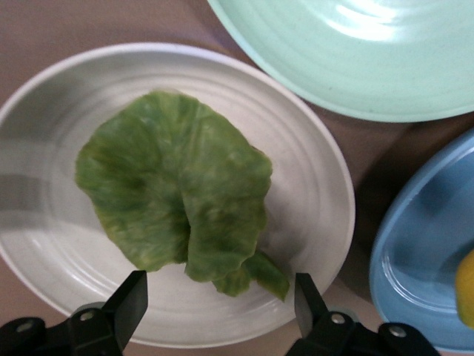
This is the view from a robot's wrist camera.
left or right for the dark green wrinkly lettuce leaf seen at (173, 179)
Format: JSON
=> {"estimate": "left"}
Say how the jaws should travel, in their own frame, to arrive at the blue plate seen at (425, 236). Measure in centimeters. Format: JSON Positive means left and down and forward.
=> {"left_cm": -13.1, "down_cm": -2.4, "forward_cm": 2.2}
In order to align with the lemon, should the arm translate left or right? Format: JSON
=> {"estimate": "right"}
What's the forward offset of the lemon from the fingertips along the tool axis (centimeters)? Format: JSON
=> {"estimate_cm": 2.3}
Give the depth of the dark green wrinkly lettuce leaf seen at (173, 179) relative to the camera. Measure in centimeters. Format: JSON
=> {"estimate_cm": 14.7}
